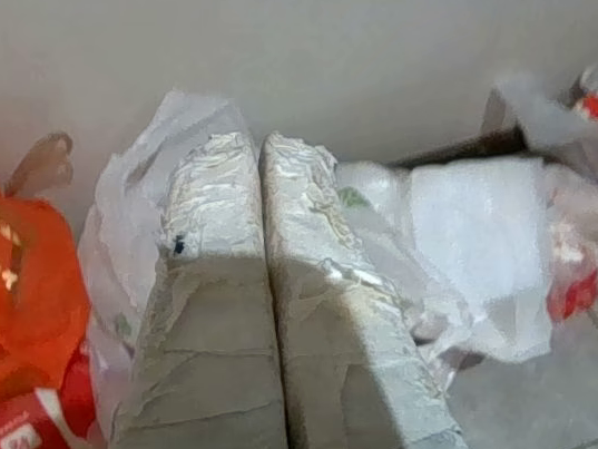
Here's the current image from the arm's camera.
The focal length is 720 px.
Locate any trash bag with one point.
(457, 241)
